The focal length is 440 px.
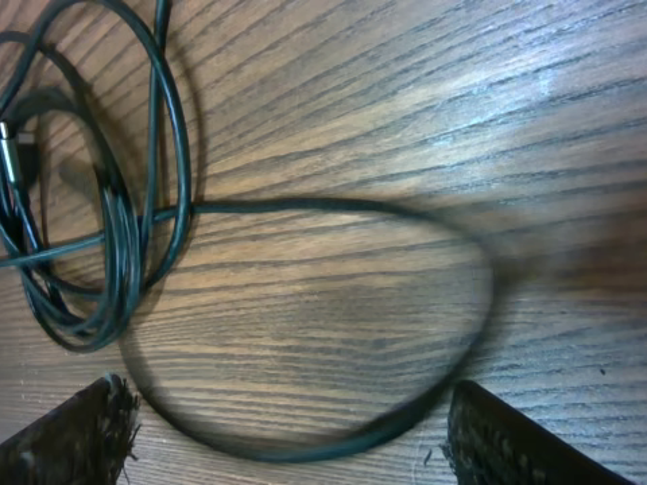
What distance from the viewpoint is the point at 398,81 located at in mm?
127

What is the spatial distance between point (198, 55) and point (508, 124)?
0.356 feet

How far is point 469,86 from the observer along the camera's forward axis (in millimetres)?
119

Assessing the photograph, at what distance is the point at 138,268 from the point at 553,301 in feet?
0.502

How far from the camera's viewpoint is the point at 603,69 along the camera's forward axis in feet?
0.348

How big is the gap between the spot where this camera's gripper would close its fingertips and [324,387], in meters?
0.069

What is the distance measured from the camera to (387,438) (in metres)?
0.153

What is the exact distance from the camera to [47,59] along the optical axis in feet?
0.641

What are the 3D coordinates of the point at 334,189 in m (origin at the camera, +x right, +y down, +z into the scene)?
(0.003, -0.017, 0.143)

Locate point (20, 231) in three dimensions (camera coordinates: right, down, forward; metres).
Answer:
(-0.162, -0.006, 0.223)

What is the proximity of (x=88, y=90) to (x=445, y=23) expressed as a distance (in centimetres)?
15.4

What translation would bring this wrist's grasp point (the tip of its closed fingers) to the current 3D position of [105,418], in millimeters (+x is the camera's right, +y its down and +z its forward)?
(-35, -1, -15)

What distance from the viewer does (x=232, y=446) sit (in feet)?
0.623

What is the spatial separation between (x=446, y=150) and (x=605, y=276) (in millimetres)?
52

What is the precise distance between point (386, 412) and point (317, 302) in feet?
0.145

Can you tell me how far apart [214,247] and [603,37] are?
0.447 ft

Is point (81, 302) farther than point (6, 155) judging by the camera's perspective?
Yes

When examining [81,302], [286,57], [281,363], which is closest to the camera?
[286,57]

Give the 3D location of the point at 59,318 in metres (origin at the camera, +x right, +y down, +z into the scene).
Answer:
(-0.142, 0.041, 0.226)

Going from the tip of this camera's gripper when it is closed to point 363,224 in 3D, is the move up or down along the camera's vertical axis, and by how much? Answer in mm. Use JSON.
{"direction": "up", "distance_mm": 40}

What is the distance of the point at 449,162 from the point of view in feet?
0.412

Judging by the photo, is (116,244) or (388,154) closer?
(388,154)

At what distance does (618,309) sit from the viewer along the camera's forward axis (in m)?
0.115

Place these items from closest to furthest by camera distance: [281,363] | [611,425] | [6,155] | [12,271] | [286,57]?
[611,425] < [286,57] < [281,363] < [6,155] < [12,271]

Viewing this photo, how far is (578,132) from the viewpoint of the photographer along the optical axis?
111 mm

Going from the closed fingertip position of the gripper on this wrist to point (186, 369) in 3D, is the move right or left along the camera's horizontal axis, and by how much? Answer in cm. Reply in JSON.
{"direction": "left", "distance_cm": 5.5}

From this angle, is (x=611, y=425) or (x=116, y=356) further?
(x=116, y=356)
